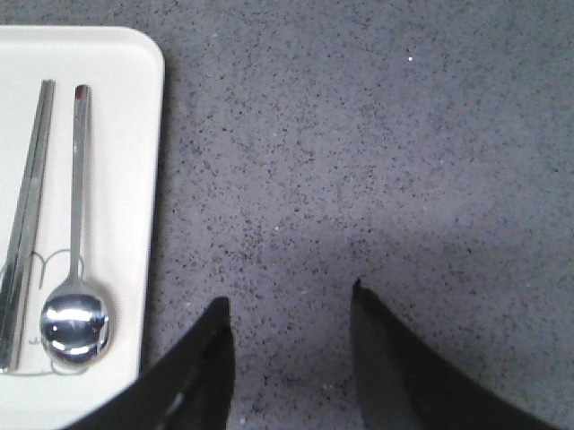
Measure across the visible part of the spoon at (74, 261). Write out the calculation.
Real size ≈ 17.3 cm
Opposite edges: (74, 97), (74, 367)
Size in pixels = 367 − 97 = 270 px
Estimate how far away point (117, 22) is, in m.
0.326
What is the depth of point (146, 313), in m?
0.256
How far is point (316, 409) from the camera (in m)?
0.241
